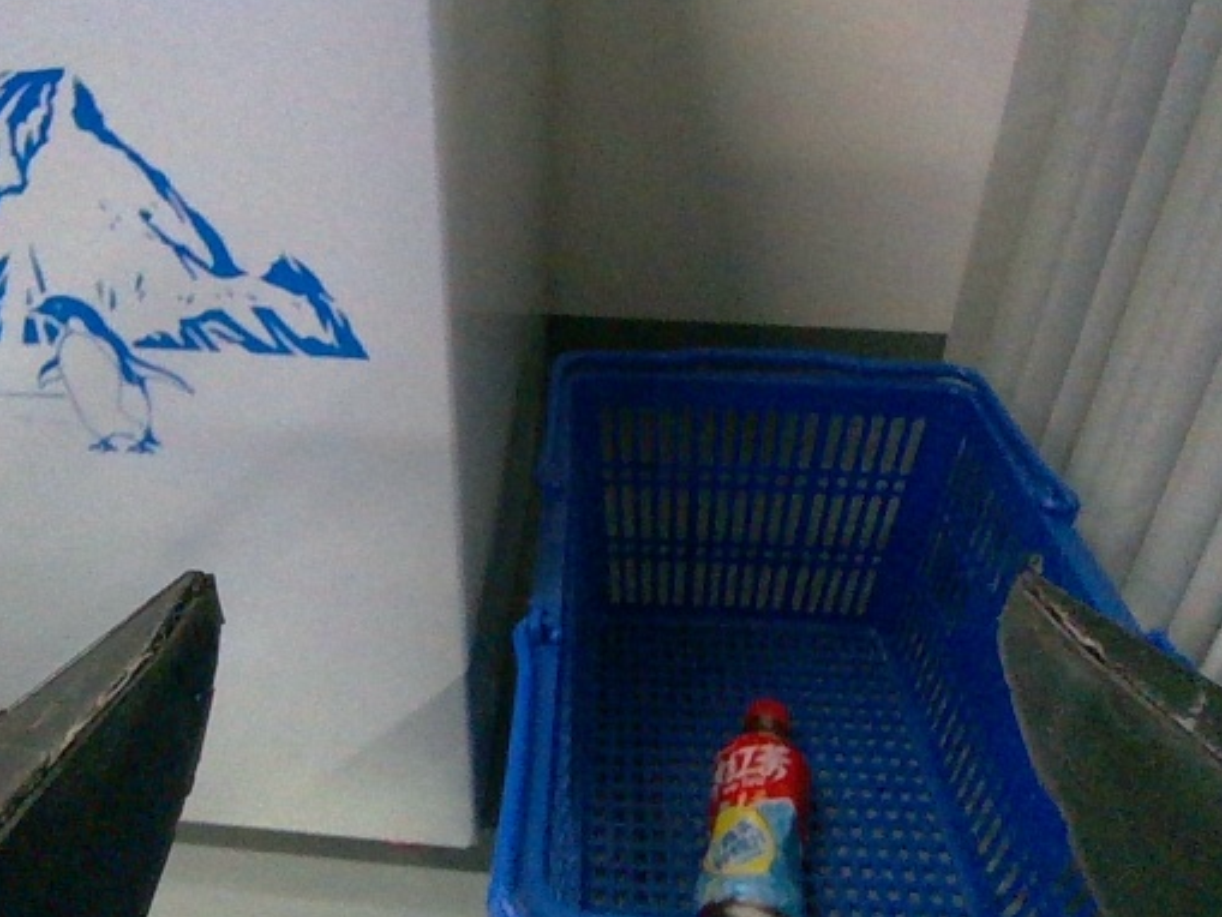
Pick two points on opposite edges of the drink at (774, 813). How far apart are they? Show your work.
Real size ≈ 6.5 cm
Opposite edges: (712, 811), (808, 815)
Size in the image = √((808 - 712)² + (815 - 811)²) = 96 px
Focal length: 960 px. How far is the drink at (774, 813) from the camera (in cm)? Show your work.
Depth = focal length · real size / size in the image = 960 · 6.5 / 96 = 65.0 cm
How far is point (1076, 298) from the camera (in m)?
0.686
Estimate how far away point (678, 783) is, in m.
0.709
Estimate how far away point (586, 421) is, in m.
0.753
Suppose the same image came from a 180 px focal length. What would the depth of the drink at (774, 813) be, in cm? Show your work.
Depth = focal length · real size / size in the image = 180 · 6.5 / 96 = 12.2 cm
